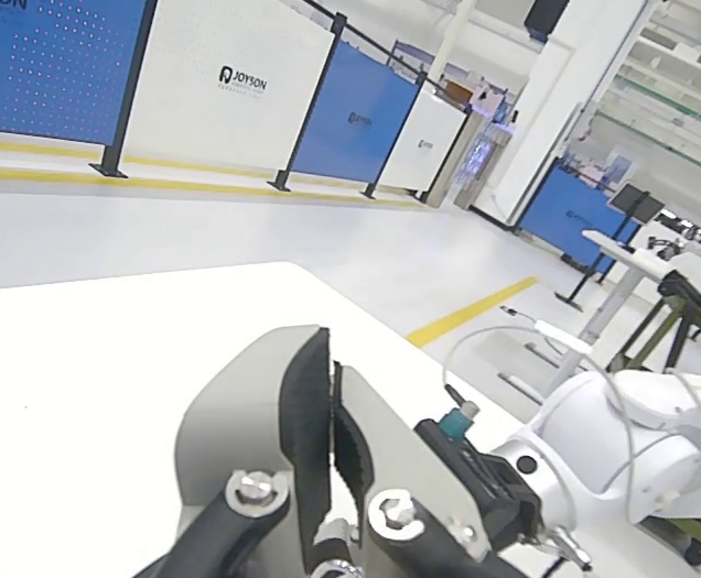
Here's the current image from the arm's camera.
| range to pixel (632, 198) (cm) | 464 |
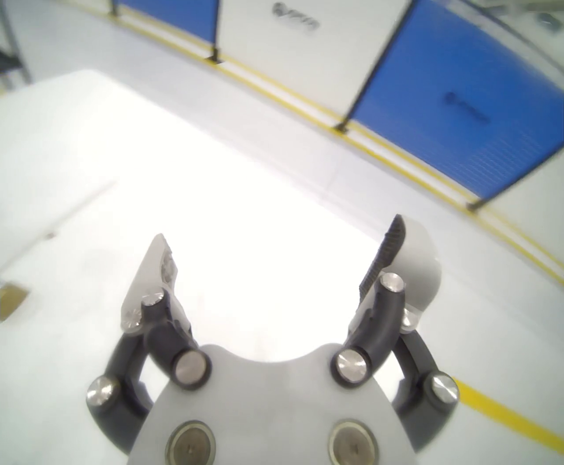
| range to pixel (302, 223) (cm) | 43 |
